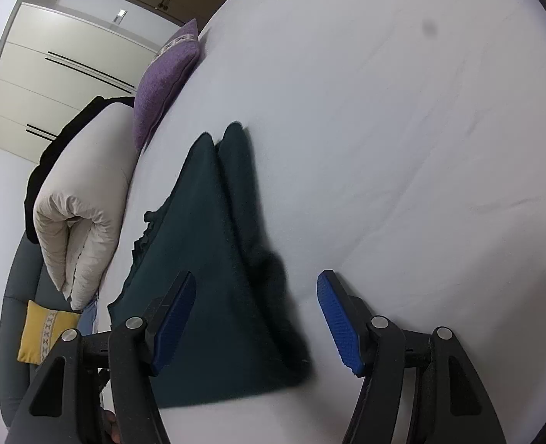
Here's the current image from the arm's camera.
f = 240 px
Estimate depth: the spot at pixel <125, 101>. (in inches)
Close to 35.3 in.
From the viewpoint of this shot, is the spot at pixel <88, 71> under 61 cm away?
no
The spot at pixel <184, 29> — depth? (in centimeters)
It's about 58.8 cm away.
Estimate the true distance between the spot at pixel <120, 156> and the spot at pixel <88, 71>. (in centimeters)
Best guess: 153.1 cm.
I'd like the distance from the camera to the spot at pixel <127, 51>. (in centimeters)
Somewhere near 131.8 cm.
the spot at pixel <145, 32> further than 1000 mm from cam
yes
